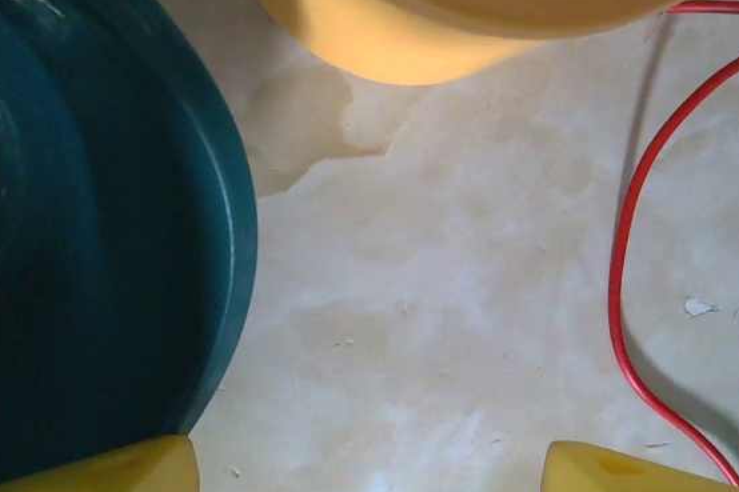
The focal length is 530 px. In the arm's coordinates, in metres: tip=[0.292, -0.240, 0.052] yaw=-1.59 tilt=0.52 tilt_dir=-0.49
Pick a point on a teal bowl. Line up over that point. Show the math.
Teal bowl: pixel (83, 218)
Spot straight below the gripper: (330, 412)
Offset right in the image ≈ -0.055 m
Offset up in the image ≈ 0.046 m
Image right, in the arm's axes = (cos(yaw), sin(yaw)) = (cos(-1.59), sin(-1.59)) = (-0.019, -1.000)
Image up, in the arm's axes = (-sin(yaw), cos(yaw)) = (1.000, -0.019)
Move = offset right × image right + offset up × image up = -0.055 × (-0.019, -1.000) + 0.046 × (1.000, -0.019) = (0.047, 0.054) m
New position = tip + move = (0.292, -0.240) + (0.047, 0.054) = (0.339, -0.186) m
Length of the move = √(0.047² + 0.054²) = 0.072 m
Lined up to begin with (within 0.02 m)? 0.072 ≥ 0.02, so no
